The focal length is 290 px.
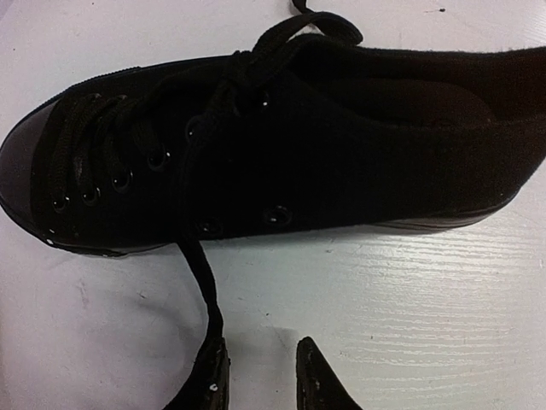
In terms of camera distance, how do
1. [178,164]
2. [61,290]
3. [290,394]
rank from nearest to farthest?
[178,164] < [290,394] < [61,290]

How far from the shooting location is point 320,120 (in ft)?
0.21

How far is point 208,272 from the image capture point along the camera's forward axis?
120 millimetres

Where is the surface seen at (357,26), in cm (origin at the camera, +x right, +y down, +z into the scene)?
(5.2, -9.7, 13.9)

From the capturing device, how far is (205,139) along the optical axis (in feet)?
0.23

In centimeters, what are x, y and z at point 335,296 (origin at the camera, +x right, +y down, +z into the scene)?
(2.8, 3.9, 11.0)

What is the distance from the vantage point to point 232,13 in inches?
6.13

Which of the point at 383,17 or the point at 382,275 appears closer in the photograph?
the point at 382,275

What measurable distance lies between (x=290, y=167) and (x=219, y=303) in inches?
2.90

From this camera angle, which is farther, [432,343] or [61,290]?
[61,290]

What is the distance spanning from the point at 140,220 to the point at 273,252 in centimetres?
5.5

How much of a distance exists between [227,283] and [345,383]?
0.217 feet

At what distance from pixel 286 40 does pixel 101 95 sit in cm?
8.5

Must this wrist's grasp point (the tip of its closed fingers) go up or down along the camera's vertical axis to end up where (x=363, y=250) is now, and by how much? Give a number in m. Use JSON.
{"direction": "up", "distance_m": 0.031}

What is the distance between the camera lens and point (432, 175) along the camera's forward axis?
6.6cm

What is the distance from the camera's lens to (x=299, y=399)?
7.9 cm

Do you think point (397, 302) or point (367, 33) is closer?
point (397, 302)

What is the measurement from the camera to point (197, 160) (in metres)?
0.07

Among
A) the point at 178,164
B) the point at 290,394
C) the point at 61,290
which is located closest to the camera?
the point at 178,164

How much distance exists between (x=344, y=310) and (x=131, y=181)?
0.09 m

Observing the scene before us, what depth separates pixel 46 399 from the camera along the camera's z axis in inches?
4.62

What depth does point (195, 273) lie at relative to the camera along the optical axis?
120 millimetres

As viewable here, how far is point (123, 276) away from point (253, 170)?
97mm

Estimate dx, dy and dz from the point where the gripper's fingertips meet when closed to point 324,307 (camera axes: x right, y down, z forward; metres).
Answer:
(0.023, -0.009, 0.016)

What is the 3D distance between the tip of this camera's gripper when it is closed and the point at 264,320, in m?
0.02

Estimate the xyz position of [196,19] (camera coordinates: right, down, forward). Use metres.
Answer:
(-0.045, -0.117, 0.160)

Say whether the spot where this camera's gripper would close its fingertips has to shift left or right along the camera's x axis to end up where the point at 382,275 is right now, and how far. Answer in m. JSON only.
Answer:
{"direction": "right", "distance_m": 0.047}
